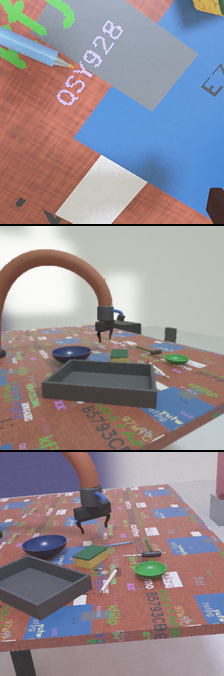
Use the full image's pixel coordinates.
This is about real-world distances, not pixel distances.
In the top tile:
The spot at (x=76, y=191) and the spot at (x=197, y=74) sit about 0.085 meters from each other.
Measured in 3D, the distance from the spot at (x=25, y=183) to the spot at (x=203, y=181) is 0.094 meters.
From the viewpoint of this photo, the spot at (x=39, y=22) is 0.136 meters away.
